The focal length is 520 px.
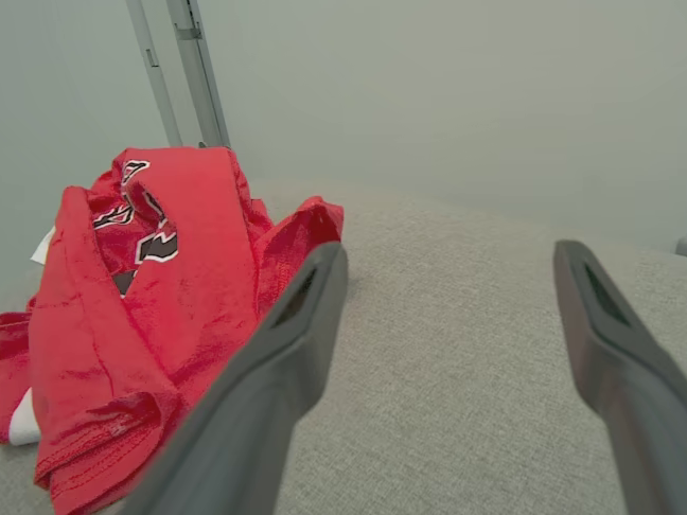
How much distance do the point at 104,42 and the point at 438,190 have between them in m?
0.680

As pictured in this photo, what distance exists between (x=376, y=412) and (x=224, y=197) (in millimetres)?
202

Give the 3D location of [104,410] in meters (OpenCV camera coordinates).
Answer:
(-0.120, 0.078, 0.294)

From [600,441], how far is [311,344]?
0.216 meters

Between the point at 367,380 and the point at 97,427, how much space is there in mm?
140

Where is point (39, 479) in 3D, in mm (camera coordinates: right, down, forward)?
(-147, 109, 288)

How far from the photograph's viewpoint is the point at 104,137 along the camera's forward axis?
1.073 meters

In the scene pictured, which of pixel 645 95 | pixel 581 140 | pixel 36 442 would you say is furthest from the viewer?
pixel 581 140

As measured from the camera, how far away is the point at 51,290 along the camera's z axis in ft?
1.195

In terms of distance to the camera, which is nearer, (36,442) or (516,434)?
(516,434)

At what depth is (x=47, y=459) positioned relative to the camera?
0.289 metres

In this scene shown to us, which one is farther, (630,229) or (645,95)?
(630,229)

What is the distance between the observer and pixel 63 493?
0.280 m

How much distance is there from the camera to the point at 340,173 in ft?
3.420

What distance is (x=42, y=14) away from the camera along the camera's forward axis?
3.069 ft

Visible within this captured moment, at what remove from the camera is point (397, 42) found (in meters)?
0.820

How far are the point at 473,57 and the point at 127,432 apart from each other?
661 mm

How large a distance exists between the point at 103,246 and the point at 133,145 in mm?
776

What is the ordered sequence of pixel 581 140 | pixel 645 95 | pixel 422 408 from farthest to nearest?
pixel 581 140, pixel 645 95, pixel 422 408

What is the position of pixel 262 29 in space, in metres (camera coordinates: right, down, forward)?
(-0.154, -0.442, 1.015)

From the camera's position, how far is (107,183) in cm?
48.4

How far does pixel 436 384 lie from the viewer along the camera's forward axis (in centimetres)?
29.7

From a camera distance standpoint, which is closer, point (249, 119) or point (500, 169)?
point (500, 169)
